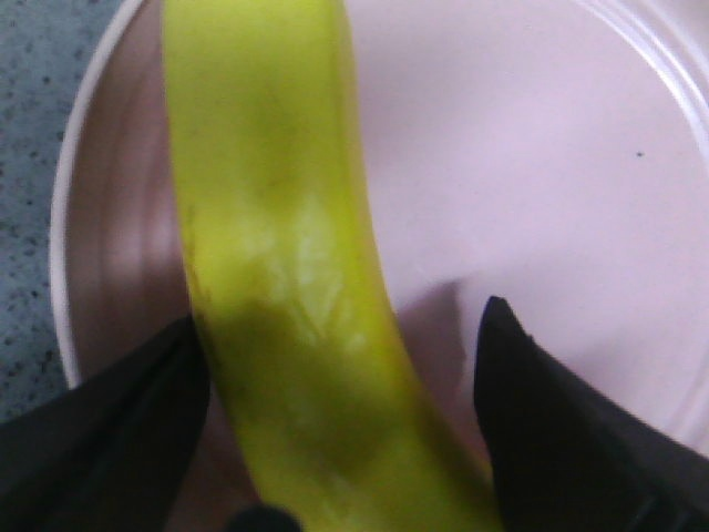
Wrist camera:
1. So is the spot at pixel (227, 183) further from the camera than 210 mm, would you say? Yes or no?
no
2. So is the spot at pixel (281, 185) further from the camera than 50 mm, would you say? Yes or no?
yes
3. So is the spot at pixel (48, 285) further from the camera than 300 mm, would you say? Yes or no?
no
